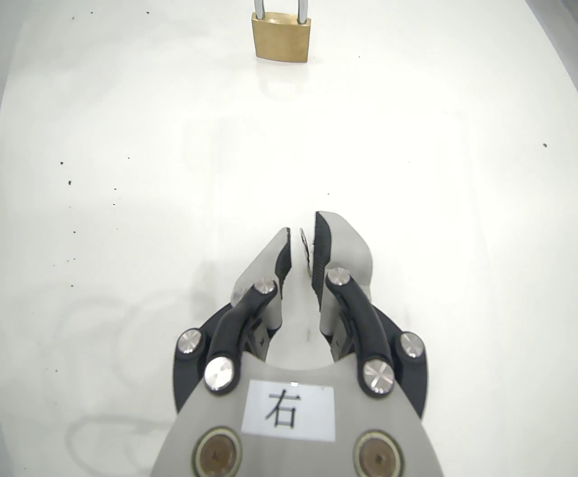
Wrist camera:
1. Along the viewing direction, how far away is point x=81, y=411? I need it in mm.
158 millimetres.
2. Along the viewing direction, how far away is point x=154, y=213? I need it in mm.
196 millimetres.
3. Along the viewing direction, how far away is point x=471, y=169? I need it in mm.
211 millimetres.
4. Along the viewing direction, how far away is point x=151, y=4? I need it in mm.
249 millimetres.
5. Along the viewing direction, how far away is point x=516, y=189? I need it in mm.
207 millimetres.
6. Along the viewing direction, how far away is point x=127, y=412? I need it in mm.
160 millimetres.
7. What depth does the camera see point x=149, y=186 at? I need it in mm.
201 millimetres.
